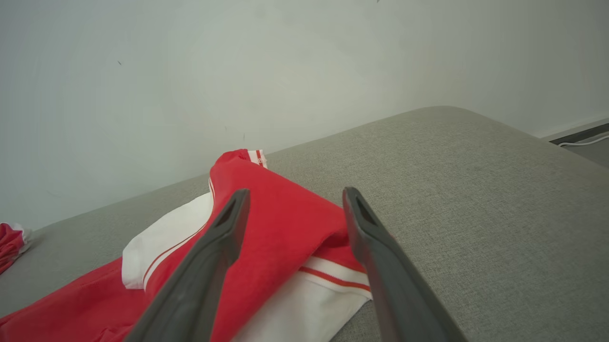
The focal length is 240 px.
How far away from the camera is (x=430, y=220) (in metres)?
0.221

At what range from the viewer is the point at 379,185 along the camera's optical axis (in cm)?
27.7

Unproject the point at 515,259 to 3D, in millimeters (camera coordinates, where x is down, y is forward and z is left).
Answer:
(69, 174, -162)

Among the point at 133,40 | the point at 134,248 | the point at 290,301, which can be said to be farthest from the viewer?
the point at 133,40

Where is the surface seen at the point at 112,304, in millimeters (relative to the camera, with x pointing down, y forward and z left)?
(129, 216, 185)

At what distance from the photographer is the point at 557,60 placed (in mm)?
568

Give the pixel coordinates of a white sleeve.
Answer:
[309,304]

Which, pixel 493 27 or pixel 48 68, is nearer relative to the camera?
pixel 48 68

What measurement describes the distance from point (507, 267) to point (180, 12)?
621mm

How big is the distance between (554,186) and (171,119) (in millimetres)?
661

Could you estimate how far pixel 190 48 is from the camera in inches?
18.93

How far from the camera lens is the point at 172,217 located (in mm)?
260

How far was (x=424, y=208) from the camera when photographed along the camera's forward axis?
0.767ft

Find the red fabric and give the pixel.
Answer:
(285, 213)

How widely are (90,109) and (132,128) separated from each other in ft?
0.313

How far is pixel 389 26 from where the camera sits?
1.639ft

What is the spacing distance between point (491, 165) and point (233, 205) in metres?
0.297

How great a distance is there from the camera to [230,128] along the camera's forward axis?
0.571 m

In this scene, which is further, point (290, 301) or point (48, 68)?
point (48, 68)
